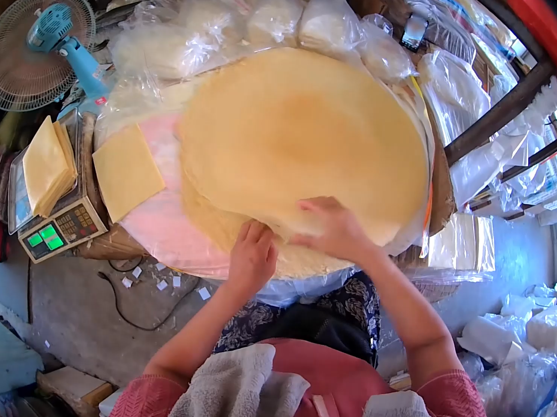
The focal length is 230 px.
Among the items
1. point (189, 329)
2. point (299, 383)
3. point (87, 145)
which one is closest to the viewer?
point (299, 383)

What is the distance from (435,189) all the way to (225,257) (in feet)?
1.65

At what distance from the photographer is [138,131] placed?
428mm

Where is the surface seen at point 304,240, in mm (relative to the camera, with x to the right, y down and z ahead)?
(39, 49, 351)

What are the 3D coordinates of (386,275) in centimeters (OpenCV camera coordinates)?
(15.8, 9.6, 30.3)

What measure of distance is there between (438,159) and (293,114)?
370 millimetres

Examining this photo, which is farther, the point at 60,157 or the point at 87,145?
the point at 87,145

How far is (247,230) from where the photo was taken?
14.74 inches

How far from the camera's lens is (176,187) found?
1.360ft

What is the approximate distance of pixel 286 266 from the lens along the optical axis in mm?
421

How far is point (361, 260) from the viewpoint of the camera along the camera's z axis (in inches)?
12.35

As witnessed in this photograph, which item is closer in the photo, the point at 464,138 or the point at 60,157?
the point at 60,157

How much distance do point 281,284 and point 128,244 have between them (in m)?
0.34

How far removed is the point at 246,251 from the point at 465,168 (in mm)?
565

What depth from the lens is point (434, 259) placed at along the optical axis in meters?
0.56

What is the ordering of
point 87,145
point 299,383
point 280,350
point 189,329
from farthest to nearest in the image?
point 87,145 > point 280,350 > point 189,329 > point 299,383

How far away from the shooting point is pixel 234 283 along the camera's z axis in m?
0.34

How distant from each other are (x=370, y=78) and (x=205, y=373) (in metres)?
0.77

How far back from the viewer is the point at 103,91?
446 millimetres

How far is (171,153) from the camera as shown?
17.09 inches

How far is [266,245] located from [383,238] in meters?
0.26

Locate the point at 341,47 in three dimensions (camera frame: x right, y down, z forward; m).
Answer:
(0.182, -0.447, 0.513)

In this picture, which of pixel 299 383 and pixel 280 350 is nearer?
pixel 299 383
